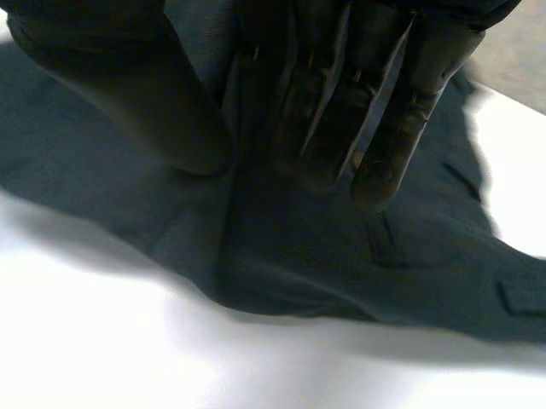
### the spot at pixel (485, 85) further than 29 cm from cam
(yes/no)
yes

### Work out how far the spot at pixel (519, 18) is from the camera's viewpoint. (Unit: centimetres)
62.9

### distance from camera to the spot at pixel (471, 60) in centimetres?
71.1

